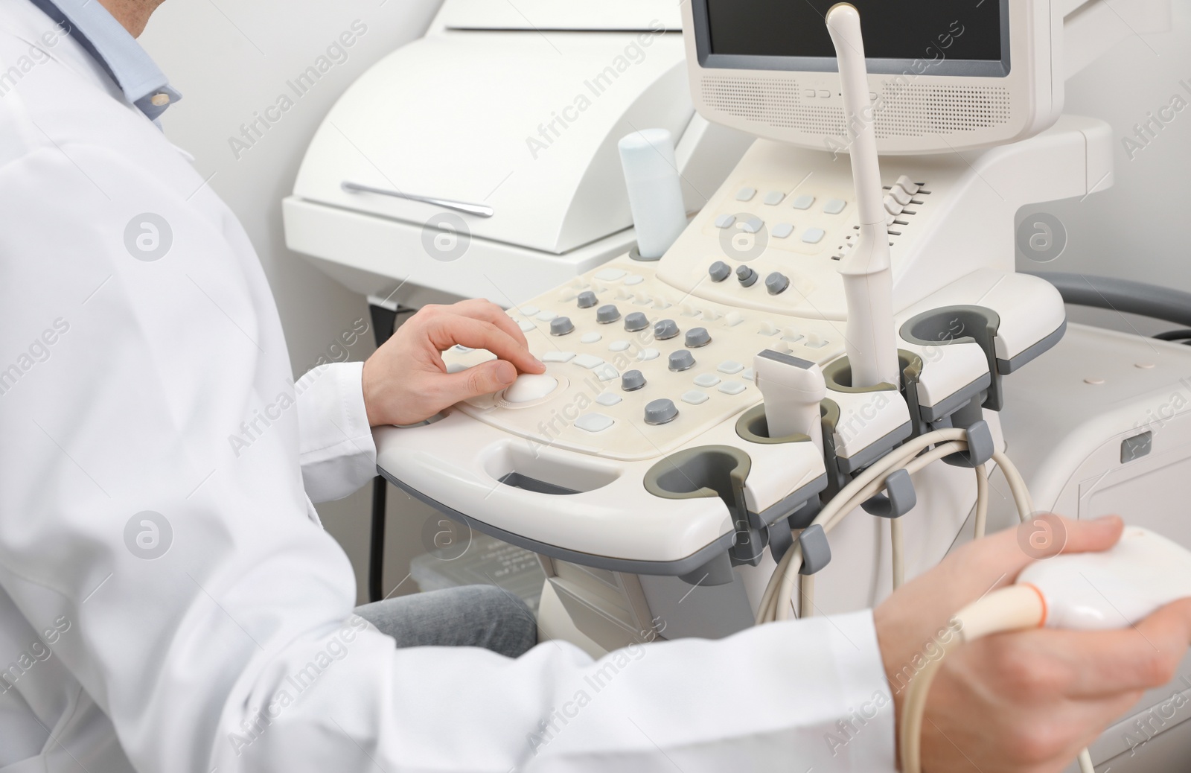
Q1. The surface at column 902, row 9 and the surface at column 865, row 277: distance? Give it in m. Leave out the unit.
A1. 0.33

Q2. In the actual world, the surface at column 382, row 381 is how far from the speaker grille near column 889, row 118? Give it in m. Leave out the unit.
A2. 0.61

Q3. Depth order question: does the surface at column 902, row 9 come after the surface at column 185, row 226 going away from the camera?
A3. yes

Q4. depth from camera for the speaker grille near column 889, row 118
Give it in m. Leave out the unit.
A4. 1.58

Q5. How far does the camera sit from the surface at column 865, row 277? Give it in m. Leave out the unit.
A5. 1.38

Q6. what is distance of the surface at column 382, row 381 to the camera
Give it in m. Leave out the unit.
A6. 1.55

